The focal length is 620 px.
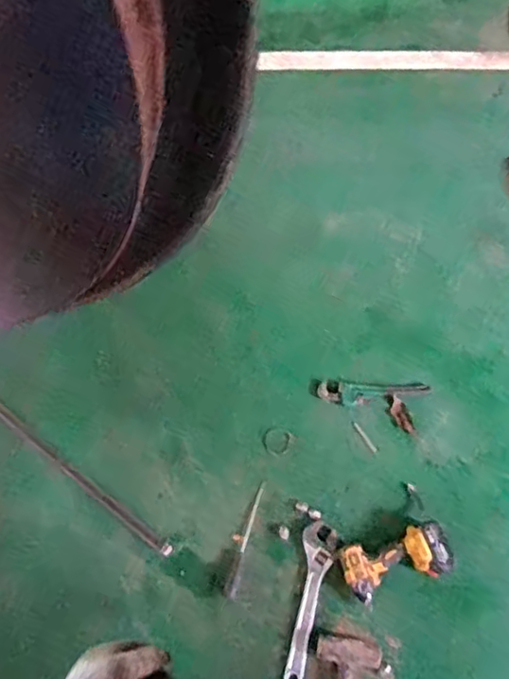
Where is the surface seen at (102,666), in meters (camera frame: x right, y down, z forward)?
(-0.149, 0.321, 0.609)

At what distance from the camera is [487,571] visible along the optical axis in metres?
1.42

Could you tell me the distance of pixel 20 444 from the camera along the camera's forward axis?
5.348ft

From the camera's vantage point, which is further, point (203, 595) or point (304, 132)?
point (304, 132)

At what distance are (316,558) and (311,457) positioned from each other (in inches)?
10.29

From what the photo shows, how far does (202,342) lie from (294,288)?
1.192 ft

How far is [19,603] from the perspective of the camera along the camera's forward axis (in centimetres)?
146.6

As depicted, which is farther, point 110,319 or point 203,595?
point 110,319

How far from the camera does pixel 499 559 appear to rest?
1.43 meters

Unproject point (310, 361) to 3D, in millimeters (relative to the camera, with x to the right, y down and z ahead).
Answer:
(160, 63, 1761)

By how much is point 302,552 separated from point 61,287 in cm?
93.4

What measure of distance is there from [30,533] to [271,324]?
84.3cm

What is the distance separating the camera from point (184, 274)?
1797 millimetres

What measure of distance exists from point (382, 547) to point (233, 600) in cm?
37.1

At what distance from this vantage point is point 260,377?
68.46 inches

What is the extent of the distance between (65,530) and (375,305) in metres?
1.04

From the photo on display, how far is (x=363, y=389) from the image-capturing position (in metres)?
1.71

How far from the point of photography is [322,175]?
1931 millimetres

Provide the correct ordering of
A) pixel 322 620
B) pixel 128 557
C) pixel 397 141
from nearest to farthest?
pixel 322 620 → pixel 128 557 → pixel 397 141

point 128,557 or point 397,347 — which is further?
point 397,347

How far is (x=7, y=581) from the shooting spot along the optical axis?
148.5cm

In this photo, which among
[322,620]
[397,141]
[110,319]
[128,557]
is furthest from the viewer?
[397,141]

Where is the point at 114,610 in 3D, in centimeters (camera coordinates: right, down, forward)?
(-32.7, 63.6, 145.8)
